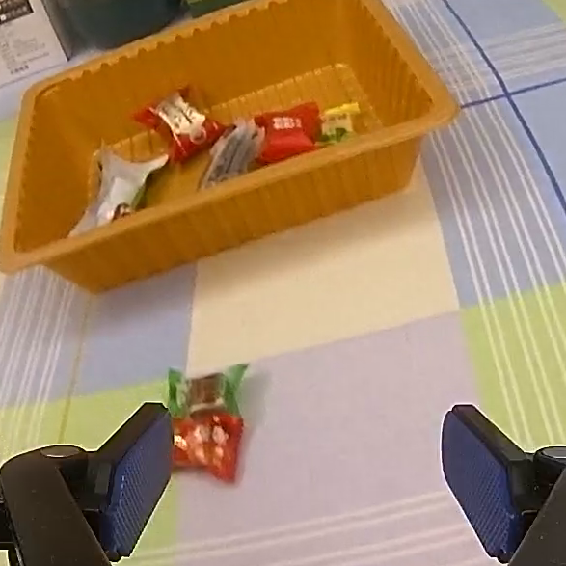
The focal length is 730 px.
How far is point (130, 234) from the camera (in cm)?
39.4
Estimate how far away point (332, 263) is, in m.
0.41
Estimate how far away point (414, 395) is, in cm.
32.9
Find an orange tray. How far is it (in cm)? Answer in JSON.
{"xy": [322, 42], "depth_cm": 53.4}
